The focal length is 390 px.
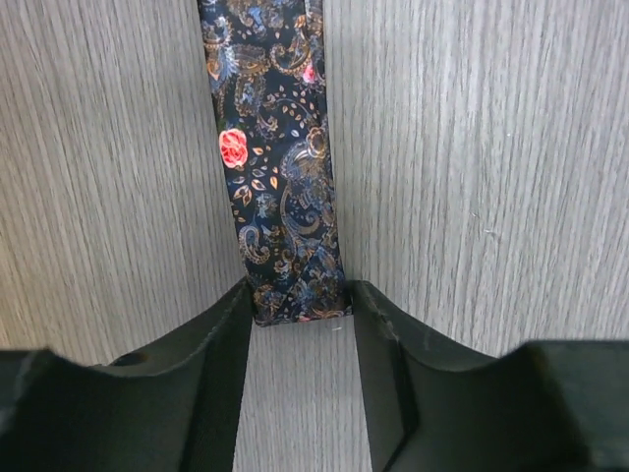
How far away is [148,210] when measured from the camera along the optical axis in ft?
0.486

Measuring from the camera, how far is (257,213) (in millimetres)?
126

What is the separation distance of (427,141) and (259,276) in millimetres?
75

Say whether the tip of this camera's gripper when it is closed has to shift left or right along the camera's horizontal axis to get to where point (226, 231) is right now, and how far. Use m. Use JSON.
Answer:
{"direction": "left", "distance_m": 0.031}

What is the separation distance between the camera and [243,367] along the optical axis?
0.387 feet

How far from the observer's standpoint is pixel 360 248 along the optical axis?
5.79 inches

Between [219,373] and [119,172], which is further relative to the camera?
[119,172]

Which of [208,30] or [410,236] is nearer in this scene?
[208,30]

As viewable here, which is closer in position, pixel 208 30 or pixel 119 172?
pixel 208 30

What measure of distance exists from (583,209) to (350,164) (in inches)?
3.36

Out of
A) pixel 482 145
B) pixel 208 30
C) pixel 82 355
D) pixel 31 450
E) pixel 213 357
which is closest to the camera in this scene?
pixel 31 450

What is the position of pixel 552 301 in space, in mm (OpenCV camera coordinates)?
(92, 25, 149)

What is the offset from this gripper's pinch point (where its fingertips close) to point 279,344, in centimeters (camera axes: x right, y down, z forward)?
(-1.2, 2.7, 1.3)

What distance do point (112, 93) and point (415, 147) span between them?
10.8cm

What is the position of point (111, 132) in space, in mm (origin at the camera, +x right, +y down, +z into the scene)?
(-74, -39, 140)

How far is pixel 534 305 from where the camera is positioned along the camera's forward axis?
150 millimetres

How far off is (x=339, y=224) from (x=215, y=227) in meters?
0.047

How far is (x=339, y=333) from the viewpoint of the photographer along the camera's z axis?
15.9cm

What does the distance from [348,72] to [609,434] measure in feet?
0.399

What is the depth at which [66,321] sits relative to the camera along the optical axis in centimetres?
16.6

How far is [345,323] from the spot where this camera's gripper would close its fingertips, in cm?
2.4

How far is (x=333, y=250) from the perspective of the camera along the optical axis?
0.433 ft

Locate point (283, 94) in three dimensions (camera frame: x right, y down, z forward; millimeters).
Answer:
(-10, -43, 115)

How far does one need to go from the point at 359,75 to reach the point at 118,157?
0.092m

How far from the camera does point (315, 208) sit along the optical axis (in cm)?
12.7

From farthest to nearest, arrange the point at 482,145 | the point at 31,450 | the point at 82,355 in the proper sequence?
the point at 82,355 → the point at 482,145 → the point at 31,450

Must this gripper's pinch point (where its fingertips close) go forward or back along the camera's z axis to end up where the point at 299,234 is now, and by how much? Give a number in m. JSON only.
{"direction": "back", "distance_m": 0.020}
